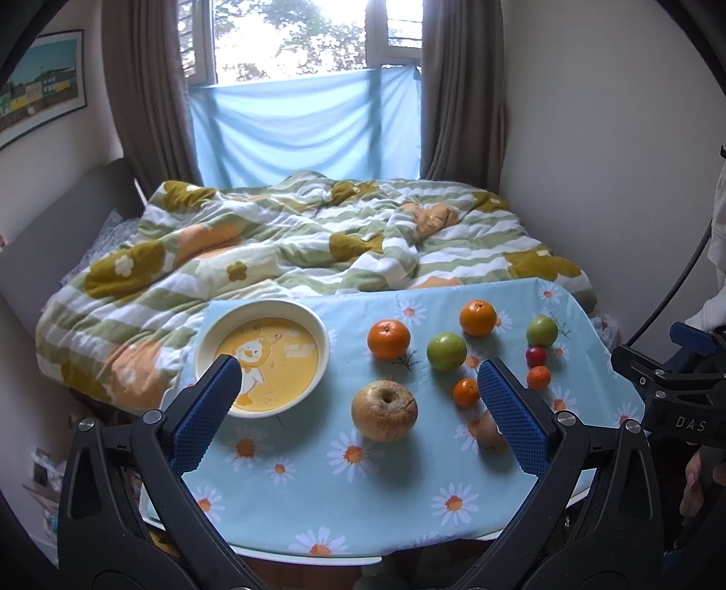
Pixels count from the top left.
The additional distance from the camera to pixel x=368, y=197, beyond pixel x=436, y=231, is 0.185 metres.
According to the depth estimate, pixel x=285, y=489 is 0.238 metres from the camera.
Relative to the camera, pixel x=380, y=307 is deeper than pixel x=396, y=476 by 0.207 metres.
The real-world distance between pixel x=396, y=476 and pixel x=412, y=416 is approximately 0.078 metres.
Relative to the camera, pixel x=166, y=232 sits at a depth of 0.900 metres.
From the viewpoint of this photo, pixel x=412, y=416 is 0.264 metres away.
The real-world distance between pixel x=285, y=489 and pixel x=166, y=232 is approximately 1.035 metres.
